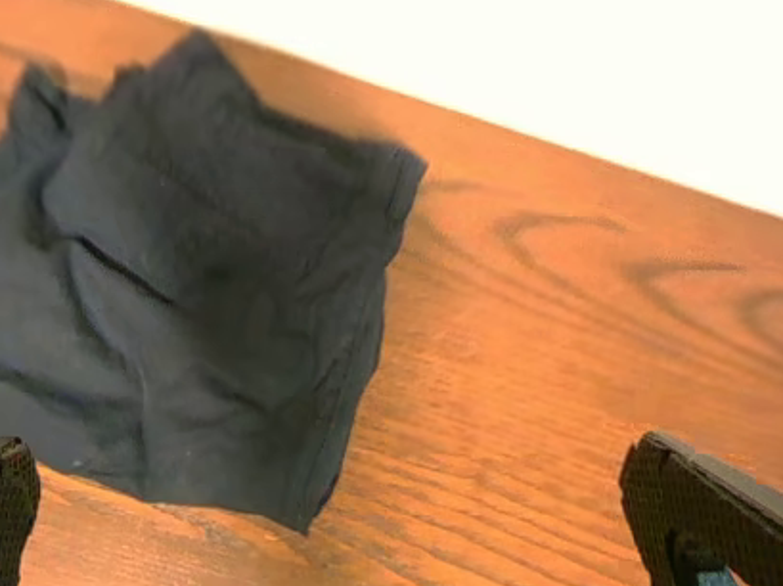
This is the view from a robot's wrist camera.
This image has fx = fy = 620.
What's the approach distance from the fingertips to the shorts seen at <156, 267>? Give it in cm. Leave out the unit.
24.8
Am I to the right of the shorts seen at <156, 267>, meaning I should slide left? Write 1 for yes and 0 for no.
1
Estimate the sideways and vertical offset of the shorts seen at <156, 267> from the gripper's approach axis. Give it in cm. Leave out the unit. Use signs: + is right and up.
(-10.2, -9.6)
